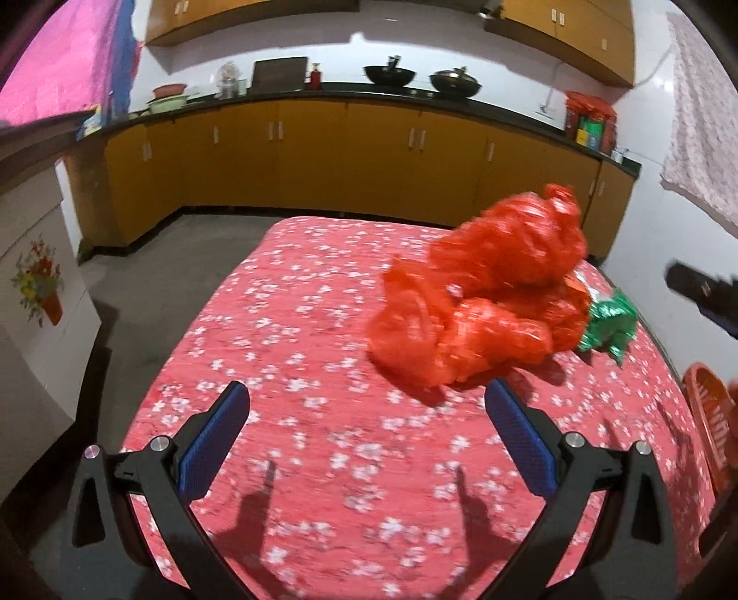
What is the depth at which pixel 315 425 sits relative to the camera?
0.532ft

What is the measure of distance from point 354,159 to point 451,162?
52.3 centimetres

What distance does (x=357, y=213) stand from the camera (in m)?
1.632

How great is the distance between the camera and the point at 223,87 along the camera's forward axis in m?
1.382

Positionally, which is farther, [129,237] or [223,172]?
[223,172]

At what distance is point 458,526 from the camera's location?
4.44 inches

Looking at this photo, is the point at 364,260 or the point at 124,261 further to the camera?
the point at 124,261

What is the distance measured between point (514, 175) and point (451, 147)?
391 millimetres

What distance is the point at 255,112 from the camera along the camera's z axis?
124.2 cm

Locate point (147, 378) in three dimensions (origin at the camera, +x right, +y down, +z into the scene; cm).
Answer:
(-71.3, 25.5, 69.2)

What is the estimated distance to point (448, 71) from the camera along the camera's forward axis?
117.7 centimetres

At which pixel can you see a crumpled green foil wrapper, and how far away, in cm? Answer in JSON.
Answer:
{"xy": [609, 326], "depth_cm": 21.4}

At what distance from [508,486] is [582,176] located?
1.850 metres

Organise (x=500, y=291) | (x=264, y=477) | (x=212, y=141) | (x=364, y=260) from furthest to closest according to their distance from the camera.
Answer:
1. (x=212, y=141)
2. (x=364, y=260)
3. (x=500, y=291)
4. (x=264, y=477)

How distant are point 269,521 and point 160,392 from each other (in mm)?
122

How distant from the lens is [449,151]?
4.327ft

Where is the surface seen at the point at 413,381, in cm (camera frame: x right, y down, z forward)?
(3.0, 5.5, 18.4)

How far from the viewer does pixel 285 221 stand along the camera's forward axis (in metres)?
0.405

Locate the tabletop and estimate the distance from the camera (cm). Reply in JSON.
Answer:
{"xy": [286, 333], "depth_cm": 22.3}
